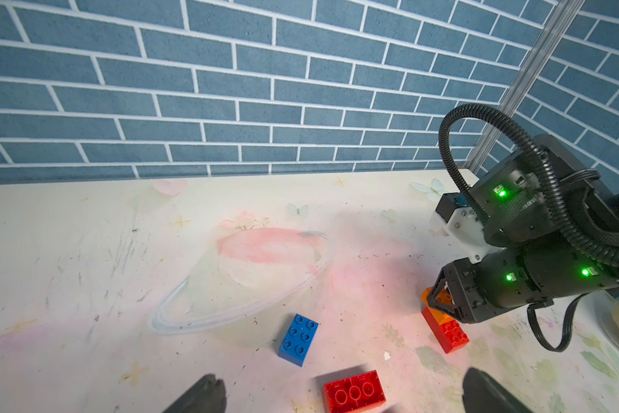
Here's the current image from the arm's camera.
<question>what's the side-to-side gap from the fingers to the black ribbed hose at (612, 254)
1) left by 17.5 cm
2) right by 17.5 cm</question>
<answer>2</answer>
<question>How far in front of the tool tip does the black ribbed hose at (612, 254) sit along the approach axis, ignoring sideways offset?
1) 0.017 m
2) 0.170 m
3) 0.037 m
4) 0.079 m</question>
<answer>4</answer>
